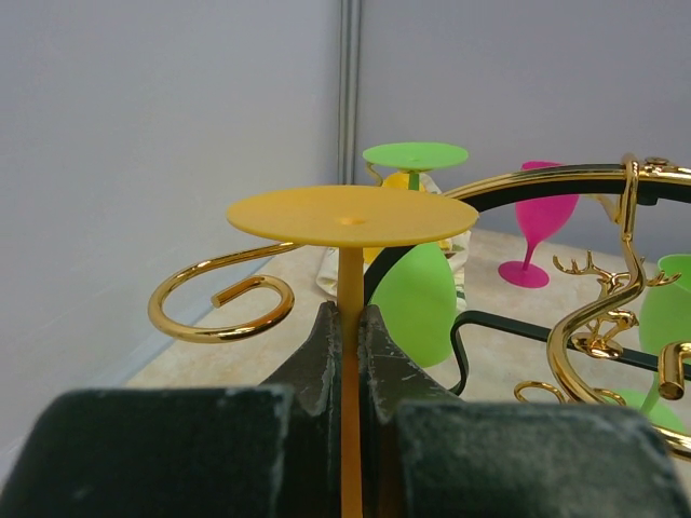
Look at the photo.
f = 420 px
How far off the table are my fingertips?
around 24.5 centimeters
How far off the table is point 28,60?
around 29.8 centimeters
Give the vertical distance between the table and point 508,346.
around 0.0 centimeters
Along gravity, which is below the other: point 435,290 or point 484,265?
point 484,265
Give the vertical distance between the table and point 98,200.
around 17.5 centimeters
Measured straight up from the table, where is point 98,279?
around 10.0 centimeters
